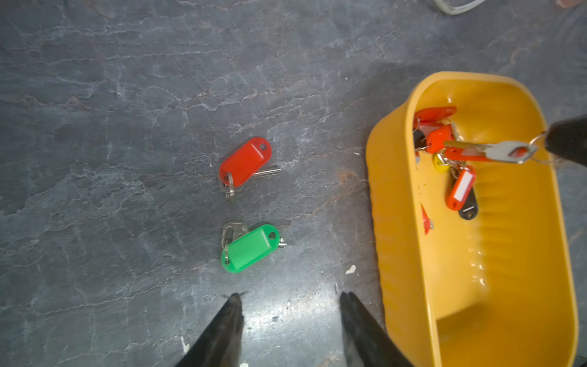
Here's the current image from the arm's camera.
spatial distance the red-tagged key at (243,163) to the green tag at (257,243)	2.4 inches
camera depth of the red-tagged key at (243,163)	6.6 inches
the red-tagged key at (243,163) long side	1.9 inches
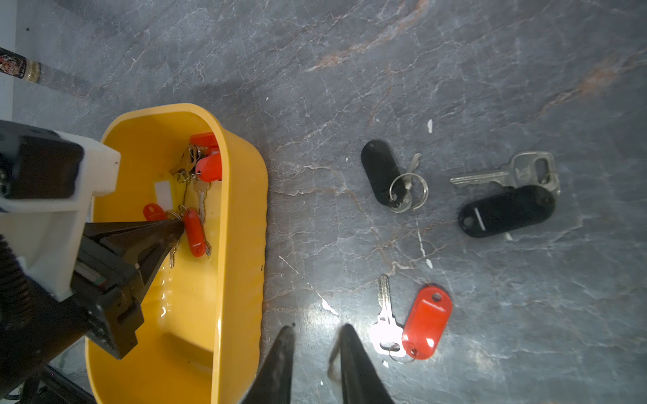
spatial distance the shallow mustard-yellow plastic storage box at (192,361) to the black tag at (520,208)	12.5 inches
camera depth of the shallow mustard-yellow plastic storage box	9.5 inches
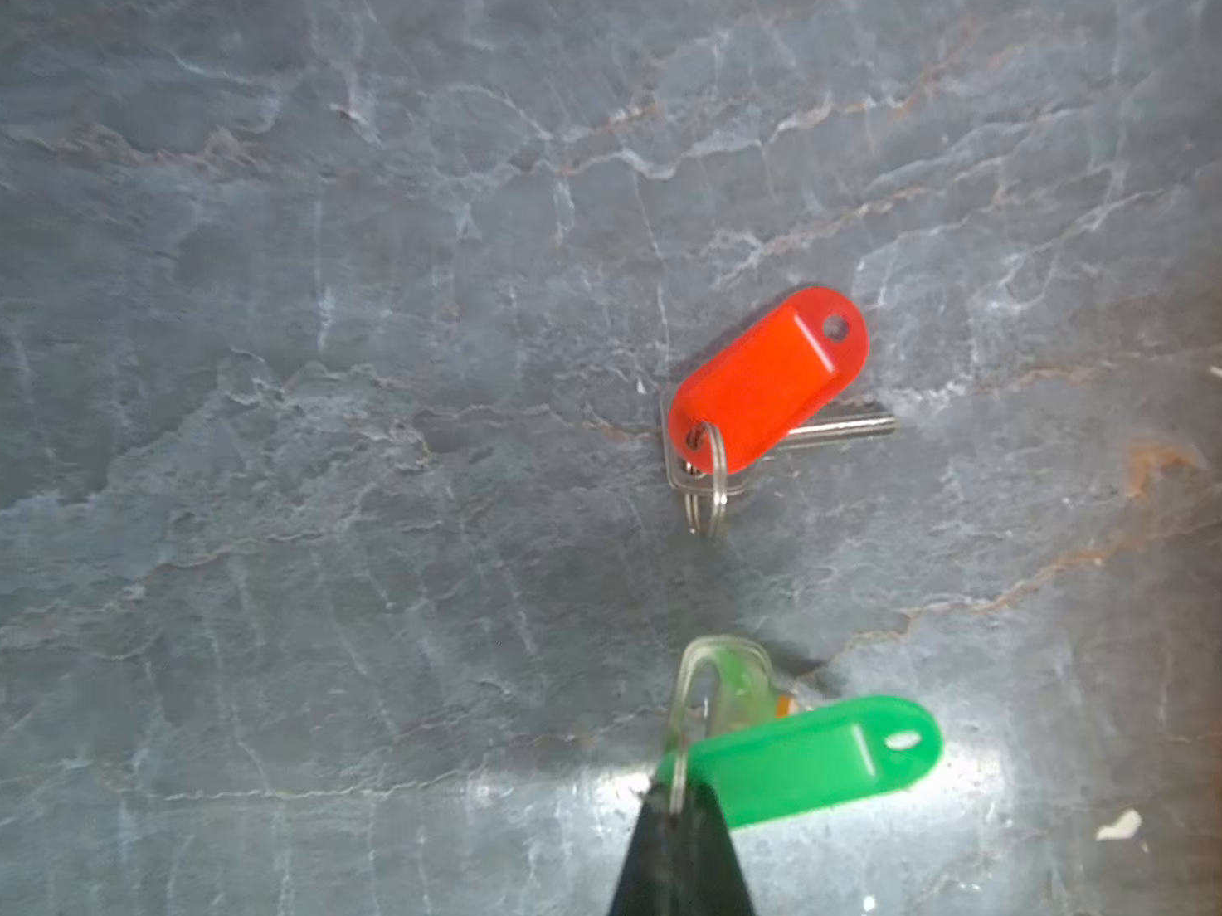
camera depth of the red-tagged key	4.8 inches
